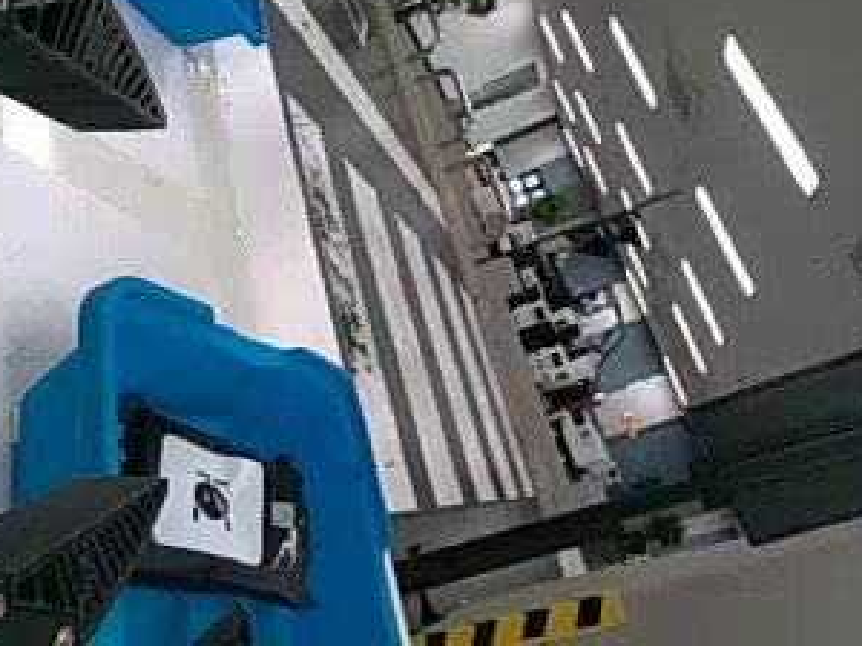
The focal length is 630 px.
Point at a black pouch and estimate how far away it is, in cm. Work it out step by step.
Position in the image: (231, 529)
Edge pixels: (206, 591), (228, 446)
Span in pixels = √((228 − 206)² + (591 − 446)²) = 147 px
Real span ≈ 7.5 cm
Distance = focal length × real span / span in pixels = 630 × 7.5 / 147 = 32.1 cm
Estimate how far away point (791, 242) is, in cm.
472.2
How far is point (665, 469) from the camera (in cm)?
1040.9
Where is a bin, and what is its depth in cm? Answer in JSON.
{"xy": [262, 394], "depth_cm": 39.0}
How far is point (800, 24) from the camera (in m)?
3.464
